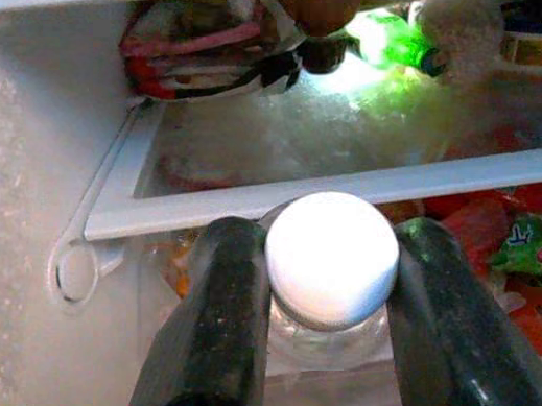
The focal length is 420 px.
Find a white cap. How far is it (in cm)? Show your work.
Location: (331, 245)
Edge pixels: (332, 192), (332, 329)
Apparent size = 329 − 192 = 137 px
Actual size ≈ 2.9 cm
Distance from the camera = focal length × actual size / apparent size = 420 × 2.9 / 137 = 8.9 cm
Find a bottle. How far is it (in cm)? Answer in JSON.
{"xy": [392, 42], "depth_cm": 51.3}
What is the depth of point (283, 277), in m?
0.087
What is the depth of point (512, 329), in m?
0.066
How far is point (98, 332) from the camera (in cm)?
32.0
